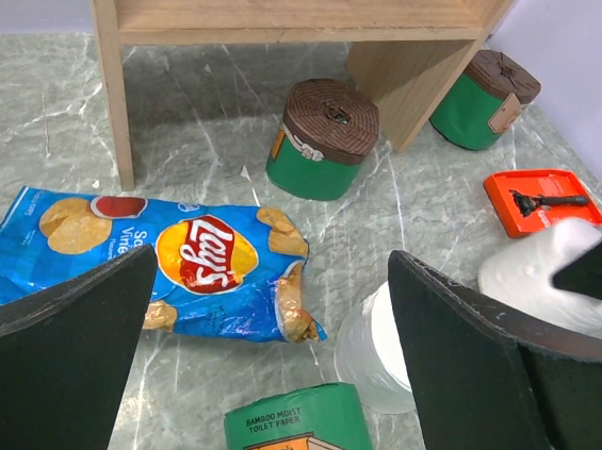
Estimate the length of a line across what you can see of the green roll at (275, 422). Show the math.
True size ≈ 10.8 cm
Edges: (225, 422), (364, 422)
Size in the image = 364 - 225 = 139 px
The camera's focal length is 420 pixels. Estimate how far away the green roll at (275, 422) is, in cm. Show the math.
Distance from the camera = focal length * true size / size in the image = 420 * 10.8 / 139 = 32.6 cm
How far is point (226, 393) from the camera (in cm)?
39.5
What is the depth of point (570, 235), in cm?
42.1
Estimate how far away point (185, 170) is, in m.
0.518
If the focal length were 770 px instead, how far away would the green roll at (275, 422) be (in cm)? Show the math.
Distance from the camera = focal length * true size / size in the image = 770 * 10.8 / 139 = 59.8 cm
